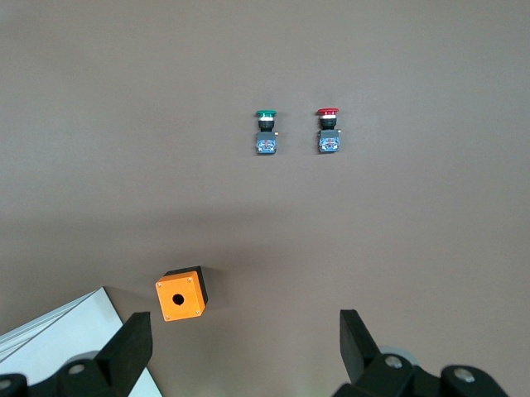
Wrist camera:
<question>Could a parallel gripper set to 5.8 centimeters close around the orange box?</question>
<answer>Nope.</answer>
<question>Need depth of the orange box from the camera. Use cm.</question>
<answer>Looks like 59.4 centimeters.</answer>
